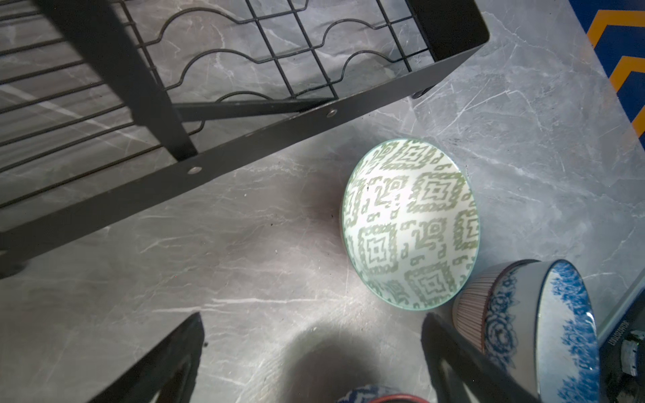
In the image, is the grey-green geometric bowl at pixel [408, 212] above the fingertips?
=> Yep.
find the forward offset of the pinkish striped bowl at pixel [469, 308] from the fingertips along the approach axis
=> ~6.3 centimeters.
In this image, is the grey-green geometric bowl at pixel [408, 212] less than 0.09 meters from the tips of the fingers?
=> Nope.
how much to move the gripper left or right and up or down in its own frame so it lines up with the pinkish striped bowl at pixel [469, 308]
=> 12.7 centimeters right / 7.1 centimeters down.
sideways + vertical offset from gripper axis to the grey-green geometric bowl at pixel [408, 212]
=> 9.4 centimeters right / 2.4 centimeters down.
